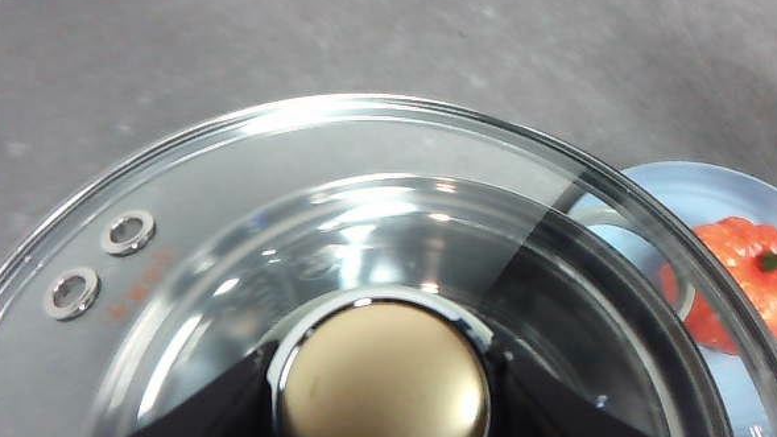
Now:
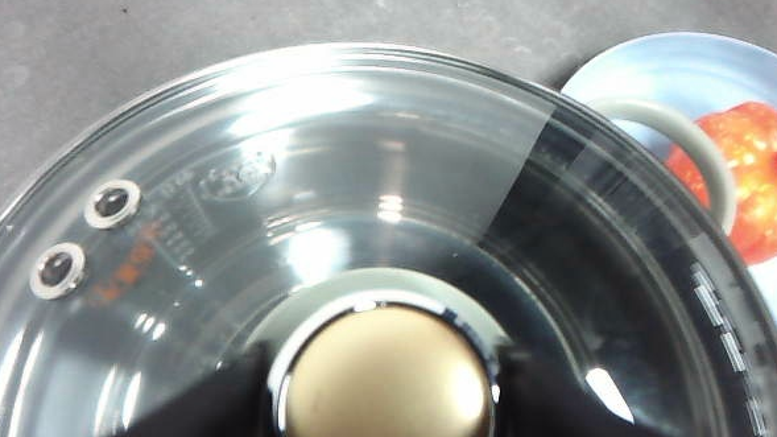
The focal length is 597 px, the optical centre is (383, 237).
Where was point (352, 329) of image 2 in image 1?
moved
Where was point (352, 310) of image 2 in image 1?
moved
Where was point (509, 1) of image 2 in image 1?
hidden
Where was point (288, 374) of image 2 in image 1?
moved
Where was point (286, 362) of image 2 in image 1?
moved
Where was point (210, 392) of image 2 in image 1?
on the gripper
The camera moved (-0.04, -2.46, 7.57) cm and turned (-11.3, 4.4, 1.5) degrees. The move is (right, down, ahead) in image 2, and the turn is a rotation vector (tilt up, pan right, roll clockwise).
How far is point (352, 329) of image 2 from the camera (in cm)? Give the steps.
In image 1: it moved, so can't triangulate
Depth ≈ 11.5 cm
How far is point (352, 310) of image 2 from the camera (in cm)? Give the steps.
In image 1: it moved, so can't triangulate
Depth ≈ 11.7 cm
